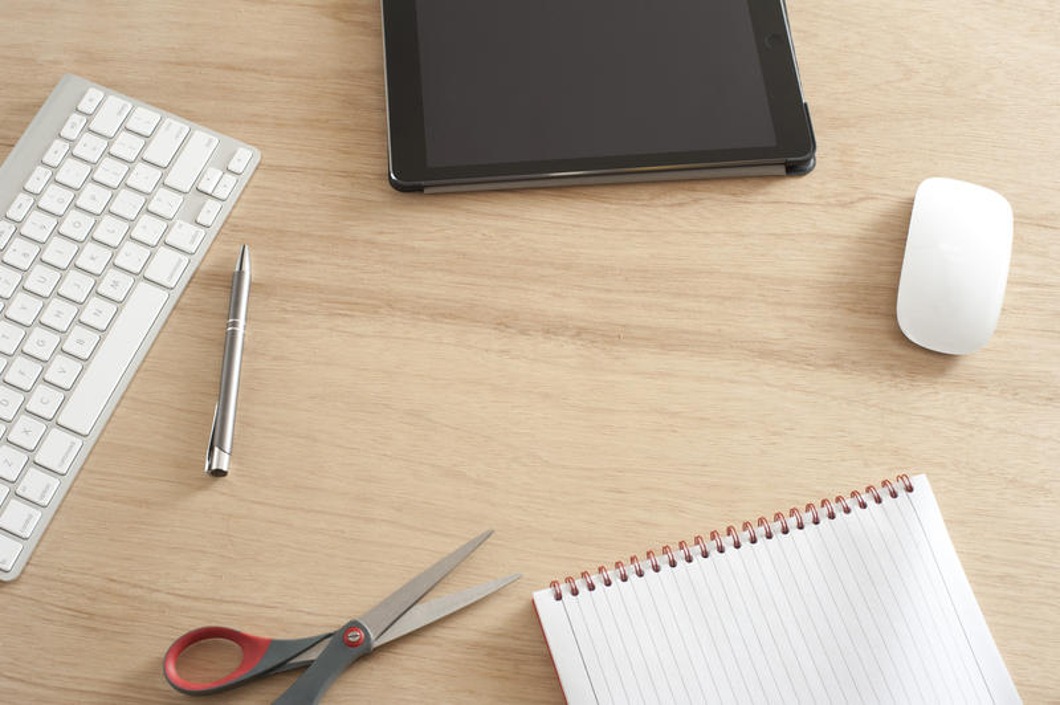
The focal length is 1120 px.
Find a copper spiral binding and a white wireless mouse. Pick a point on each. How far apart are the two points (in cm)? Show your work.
Copper spiral binding: at (737, 537), depth ≈ 65.6 cm
White wireless mouse: at (954, 265), depth ≈ 70.2 cm
Difference across the image ≈ 21.8 cm
Depth difference = 70.2 - 65.6 = 4.6 cm
Straight-line distance = √(difference across the image² + depth difference²) = √(21.8² + 4.6²) = 22.3 cm
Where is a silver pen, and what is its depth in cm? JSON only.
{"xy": [229, 373], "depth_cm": 68.5}
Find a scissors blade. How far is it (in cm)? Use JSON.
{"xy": [441, 608], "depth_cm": 64.2}
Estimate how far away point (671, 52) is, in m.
0.76
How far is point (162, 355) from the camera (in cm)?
69.9
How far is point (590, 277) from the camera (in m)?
0.73
